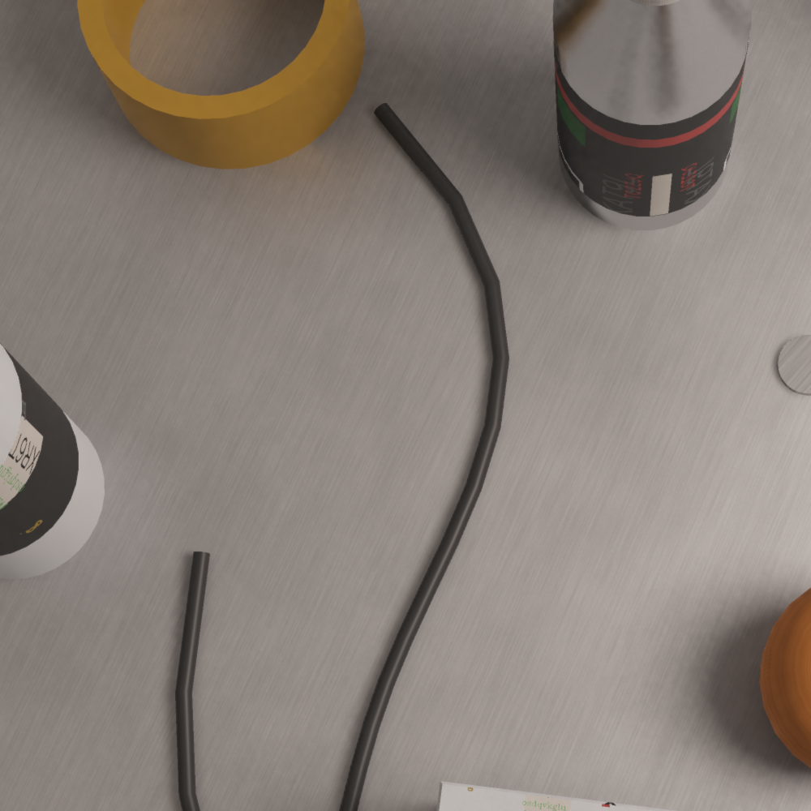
Q: How far apart are point [766, 222] and point [226, 635] in real space, point to point? Tell me briefly.
A: Estimated: 23.0 cm.
Q: What's the spatial distance between point [591, 59] and point [347, 674]? Answer in a sentence.
A: I get 22.0 cm.
Q: how far away is point [431, 267] from the camera in this shot
Tell me briefly.
A: About 78.0 cm.
Q: Would you say point [366, 183] sits under 200 cm away from the camera? Write 1 for yes and 0 for no.
A: 1
Q: Depth reading at point [591, 59]? Tell me briefly.
A: Estimated at 66.2 cm.
